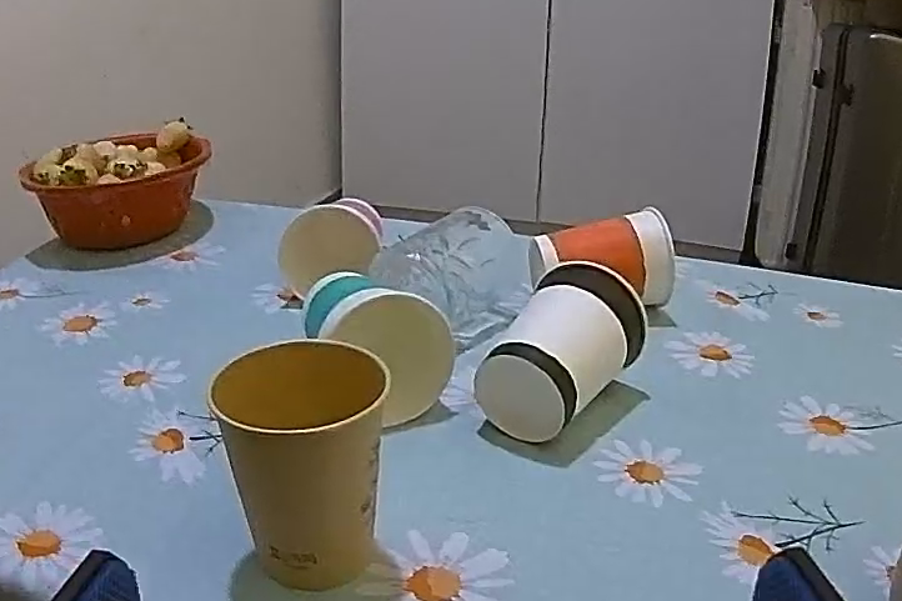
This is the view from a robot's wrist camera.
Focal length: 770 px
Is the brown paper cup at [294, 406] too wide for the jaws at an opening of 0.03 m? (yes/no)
Yes

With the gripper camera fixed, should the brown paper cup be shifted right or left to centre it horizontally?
Right

